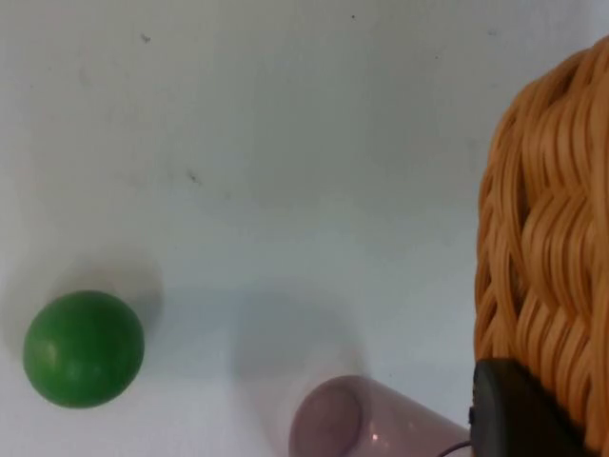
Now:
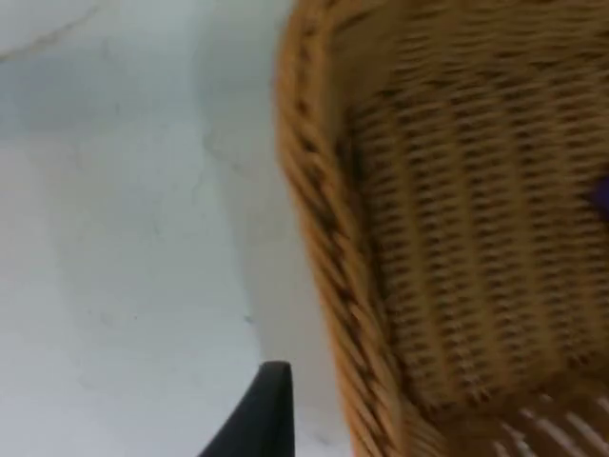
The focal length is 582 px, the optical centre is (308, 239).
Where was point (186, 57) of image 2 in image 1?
out of view
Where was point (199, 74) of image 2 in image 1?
out of view
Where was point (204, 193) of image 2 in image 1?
out of view
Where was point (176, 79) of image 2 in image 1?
out of view
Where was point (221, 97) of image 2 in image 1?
out of view
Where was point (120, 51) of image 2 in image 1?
out of view
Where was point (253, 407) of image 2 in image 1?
on the gripper
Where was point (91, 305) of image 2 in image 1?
out of view
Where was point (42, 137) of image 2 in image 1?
out of view
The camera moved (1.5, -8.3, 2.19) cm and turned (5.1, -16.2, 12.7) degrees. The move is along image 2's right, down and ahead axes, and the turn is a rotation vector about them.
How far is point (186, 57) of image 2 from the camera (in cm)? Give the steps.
Match in image 1: out of view, so can't triangulate
Depth ≈ 23.8 cm
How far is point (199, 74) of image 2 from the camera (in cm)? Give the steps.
Match in image 1: out of view, so can't triangulate
Depth ≈ 23.8 cm
